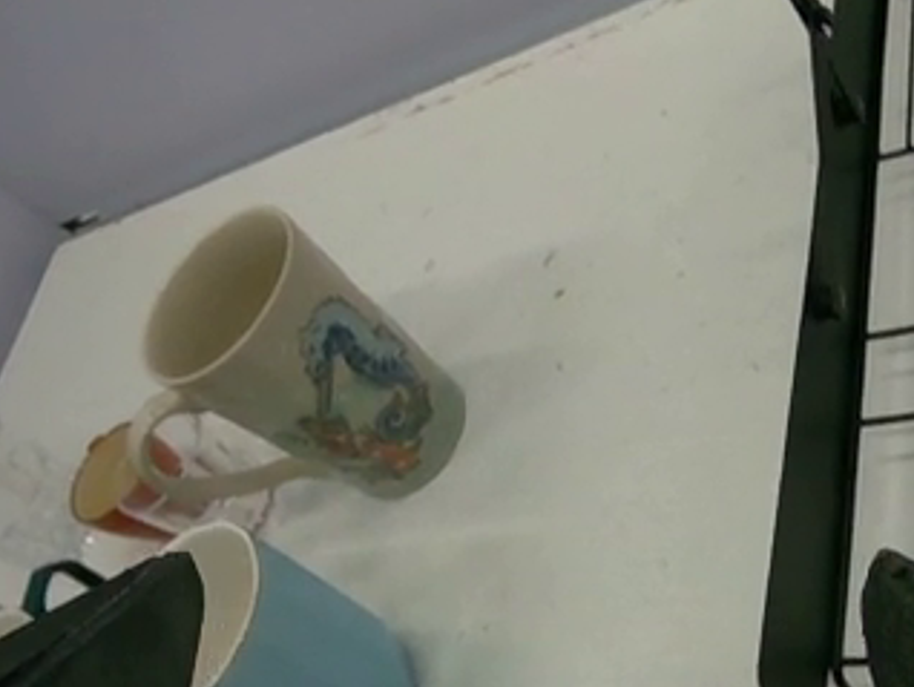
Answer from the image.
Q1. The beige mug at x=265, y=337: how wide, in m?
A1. 0.132

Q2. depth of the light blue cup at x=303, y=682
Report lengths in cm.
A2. 43.8

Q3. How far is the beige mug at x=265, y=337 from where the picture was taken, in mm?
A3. 470

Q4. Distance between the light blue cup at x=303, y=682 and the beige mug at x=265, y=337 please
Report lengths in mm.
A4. 141

